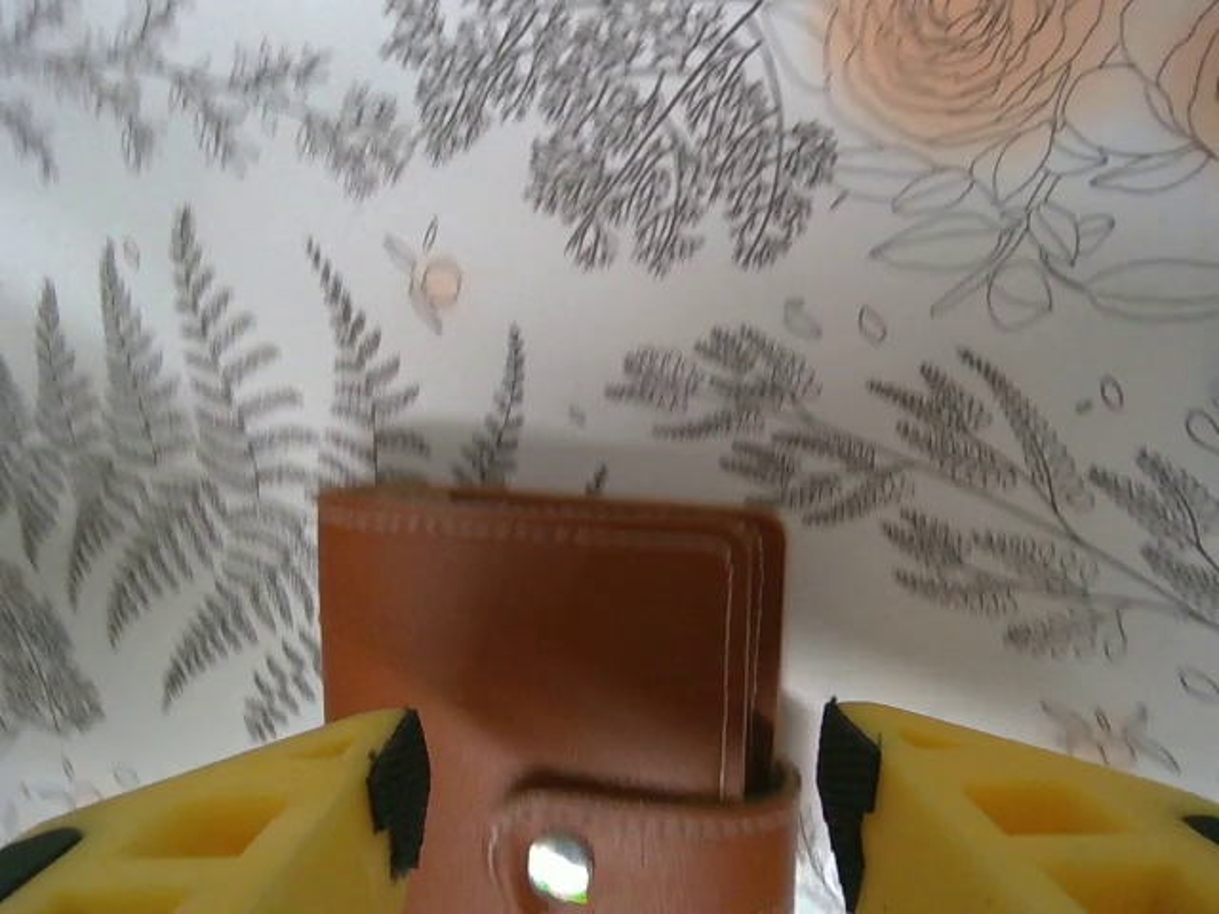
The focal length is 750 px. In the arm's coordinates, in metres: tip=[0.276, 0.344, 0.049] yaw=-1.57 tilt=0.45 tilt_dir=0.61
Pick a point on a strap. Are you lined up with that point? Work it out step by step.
Strap: pixel (648, 838)
Going straight down, the gripper lands at: (650, 694)
Gap right in the image ≈ -0.001 m
Gap up in the image ≈ -0.021 m
Image right, in the arm's axes = (cos(yaw), sin(yaw)) = (cos(-1.57), sin(-1.57)) = (0.001, -1.000)
Image up, in the arm's axes = (-sin(yaw), cos(yaw)) = (1.000, 0.001)
Move = gap right * image right + gap up * image up = -0.001 * (0.001, -1.000) + (-0.021) * (1.000, 0.001) = (-0.021, 0.001) m
New position = tip + move = (0.276, 0.344) + (-0.021, 0.001) = (0.255, 0.345) m
Length of the move = sqrt((-0.021)^2 + 0.001^2) = 0.021 m
Lined up (within 0.02 m)? 0.021 >= 0.02, so no
